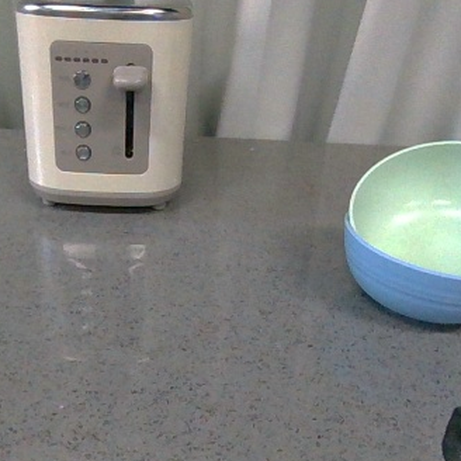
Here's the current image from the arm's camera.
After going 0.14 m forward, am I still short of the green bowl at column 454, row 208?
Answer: yep
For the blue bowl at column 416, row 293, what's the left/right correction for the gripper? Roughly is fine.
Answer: That's 0.16 m to the right.
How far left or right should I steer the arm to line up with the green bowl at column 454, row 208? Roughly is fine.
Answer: Probably 0.23 m to the right.
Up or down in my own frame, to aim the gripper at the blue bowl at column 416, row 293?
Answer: You'd move down.
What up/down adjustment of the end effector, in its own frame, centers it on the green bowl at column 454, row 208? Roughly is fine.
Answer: It's 0.08 m down.
